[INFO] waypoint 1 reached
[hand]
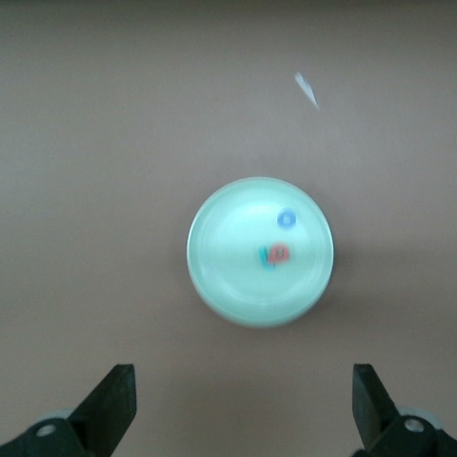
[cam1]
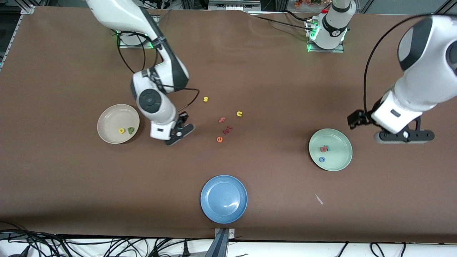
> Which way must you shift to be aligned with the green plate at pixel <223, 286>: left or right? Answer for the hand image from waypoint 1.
Left
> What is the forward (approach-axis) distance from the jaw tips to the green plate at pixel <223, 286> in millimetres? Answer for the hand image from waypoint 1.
353 millimeters
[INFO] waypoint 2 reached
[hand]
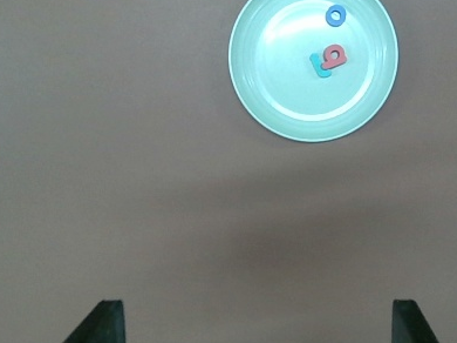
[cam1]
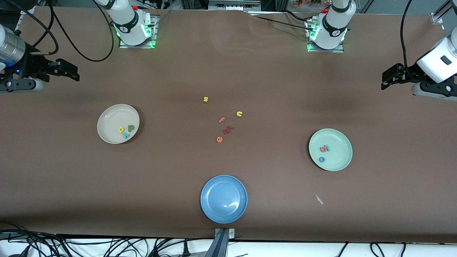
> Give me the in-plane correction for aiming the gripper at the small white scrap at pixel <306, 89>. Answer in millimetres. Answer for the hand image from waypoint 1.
Right: 60 millimeters, up: 224 millimeters
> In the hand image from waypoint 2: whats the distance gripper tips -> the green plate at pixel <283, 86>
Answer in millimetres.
408 millimeters
